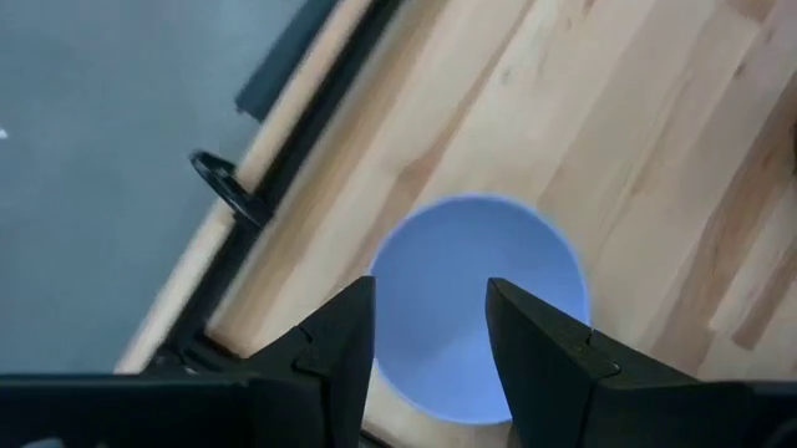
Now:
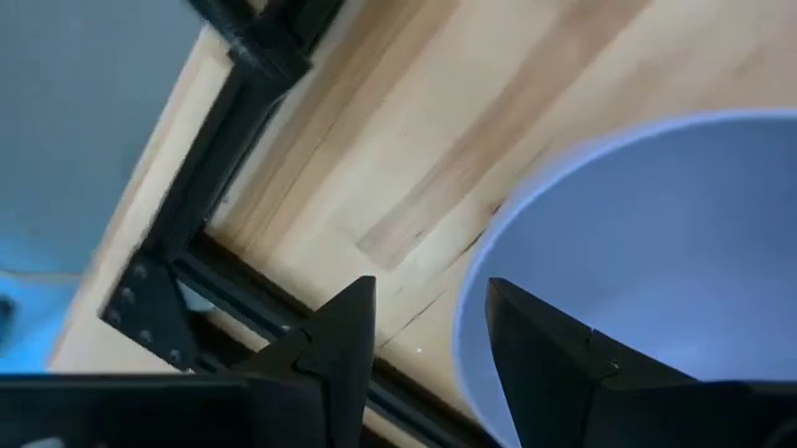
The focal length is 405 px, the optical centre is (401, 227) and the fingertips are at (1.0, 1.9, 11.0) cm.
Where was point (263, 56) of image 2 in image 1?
[251, 213]
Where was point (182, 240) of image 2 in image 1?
[190, 336]
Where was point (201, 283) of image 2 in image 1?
[202, 364]
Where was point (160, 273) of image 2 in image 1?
[174, 360]
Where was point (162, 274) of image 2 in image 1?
[176, 361]
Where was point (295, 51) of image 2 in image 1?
[267, 209]
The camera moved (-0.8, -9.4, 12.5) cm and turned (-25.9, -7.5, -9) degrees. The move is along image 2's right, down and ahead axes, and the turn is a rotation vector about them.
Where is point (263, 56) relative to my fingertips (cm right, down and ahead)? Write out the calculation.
Same point in image 1: (251, 213)
Lens distortion: small
Corrected for the turn = (251, 213) rotated by (25.9, 7.5, 9) degrees = (313, -5)
Shift in y = -5 - 56 = -61 px
Pixels from centre = -5 - 227 = -232 px
Depth = (focal length × move down - pixels from centre × move ahead) / shift = (405 × (-9.4) - (-232) × 12.5) / (-61) = (-3807 - (-2900)) / (-61) = -907 / (-61) = 14.9 cm
Right of the camera = (x - centre x) × depth / focal length = (263 - 401) × 14.9 / 405 = -5.1 cm
Down from the camera = (y - centre y) × depth / focal length = (56 - 227) × 14.9 / 405 = -6.3 cm
From the fingertips = (right, down, depth) - fingertips = (-5.1, -6.3, 14.9) - (1.0, 1.9, 11.0) = (-6.1, -8.2, 3.9) cm
If I closed now, would that point be between the fingertips? no
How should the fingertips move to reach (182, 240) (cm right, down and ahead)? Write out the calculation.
Same point in image 1: (190, 336)
Lens distortion: small
Corrected for the turn = (190, 336) rotated by (25.9, 7.5, 9) degrees = (255, 120)
Shift in y = 120 - 240 = -120 px
Pixels from centre = 120 - 227 = -107 px
Depth = (focal length × move down - pixels from centre × move ahead) / shift = (405 × (-9.4) - (-107) × 12.5) / (-120) = (-3807 - (-1337.5)) / (-120) = -2469.5 / (-120) = 20.6 cm
Right of the camera = (x - centre x) × depth / focal length = (182 - 401) × 20.6 / 405 = -11.1 cm
Down from the camera = (y - centre y) × depth / focal length = (240 - 227) × 20.6 / 405 = 0.7 cm
From the fingertips = (right, down, depth) - fingertips = (-11.1, 0.7, 20.6) - (1.0, 1.9, 11.0) = (-12.1, -1.2, 9.6) cm
If I closed now, would that point be between the fingertips? no
